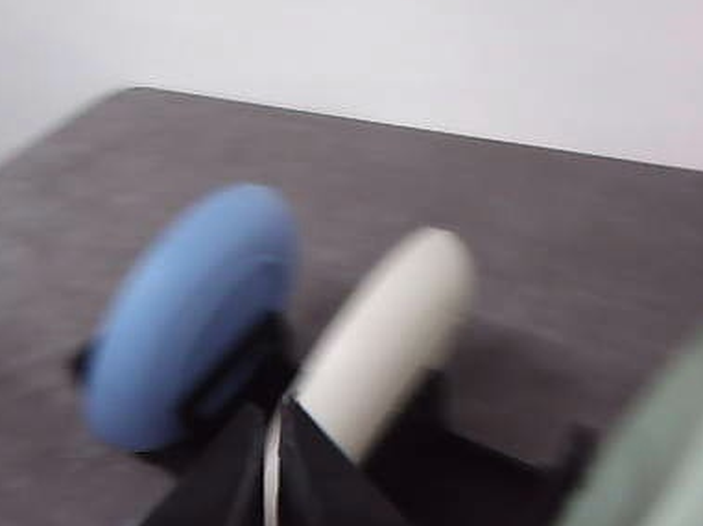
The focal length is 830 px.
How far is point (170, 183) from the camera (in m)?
0.925
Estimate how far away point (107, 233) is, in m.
0.868
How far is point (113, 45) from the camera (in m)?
1.152
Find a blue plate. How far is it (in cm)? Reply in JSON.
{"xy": [218, 272], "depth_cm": 49.6}
